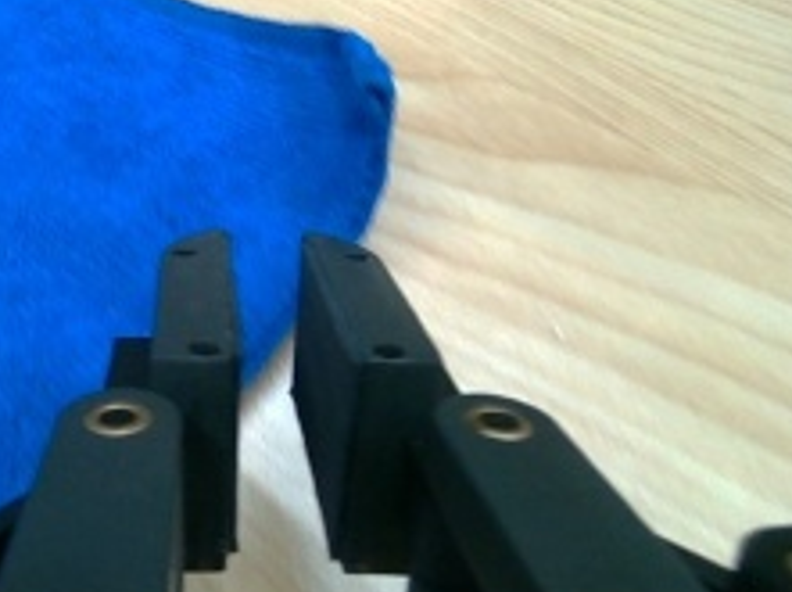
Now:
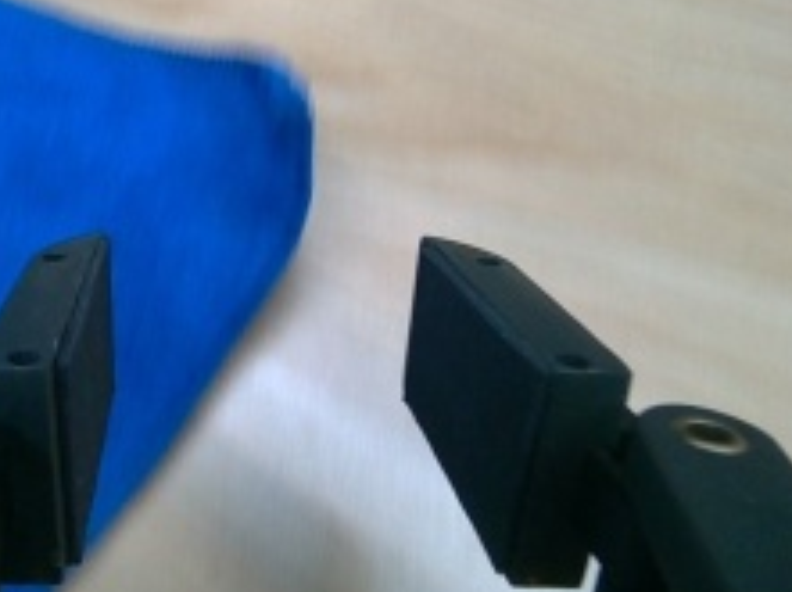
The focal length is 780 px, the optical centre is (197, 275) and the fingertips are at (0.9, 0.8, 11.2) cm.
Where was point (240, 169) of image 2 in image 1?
[309, 158]
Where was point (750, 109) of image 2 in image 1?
out of view
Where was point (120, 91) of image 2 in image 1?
[190, 66]
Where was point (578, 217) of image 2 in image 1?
[663, 242]
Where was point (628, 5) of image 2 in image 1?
[733, 29]
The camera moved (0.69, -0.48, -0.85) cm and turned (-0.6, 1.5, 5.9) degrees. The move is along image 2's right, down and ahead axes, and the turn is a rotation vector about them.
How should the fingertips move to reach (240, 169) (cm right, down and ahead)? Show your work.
Same point in image 1: (309, 158)
Lens distortion: small
Without the rotation = (309, 158) rotated by (0.6, -1.5, -5.9) degrees = (275, 140)
Disparity in x = 275 - 240 = 35 px
Pixels from centre = 275 - 197 = 78 px
Depth = (focal length × move right - pixels from centre × move ahead) / disparity = (780 × 0.69 - 78 × (-0.85)) / 35 = (538.2 - (-66.3)) / 35 = 604.5 / 35 = 17.3 cm
Right of the camera = (x - centre x) × depth / focal length = (240 - 197) × 17.3 / 780 = 1.0 cm
Down from the camera = (y - centre y) × depth / focal length = (169 - 275) × 17.3 / 780 = -2.4 cm
Offset = (right, down, depth) - fingertips = (1.0, -2.4, 17.3) - (0.9, 0.8, 11.2) = (0.1, -3.2, 6.1) cm
Between the fingers? no
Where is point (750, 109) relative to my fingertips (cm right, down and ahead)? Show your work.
Same point in image 1: out of view, so can't triangulate
Depth ≈ 17.9 cm
Right of the camera = (x - centre x) × depth / focal length = (750 - 197) × 17.9 / 780 = 12.7 cm
Down from the camera = (y - centre y) × depth / focal length = (109 - 275) × 17.9 / 780 = -3.8 cm
Offset = (right, down, depth) - fingertips = (12.7, -3.8, 17.9) - (0.9, 0.8, 11.2) = (11.8, -4.6, 6.7) cm
Between the fingers? no
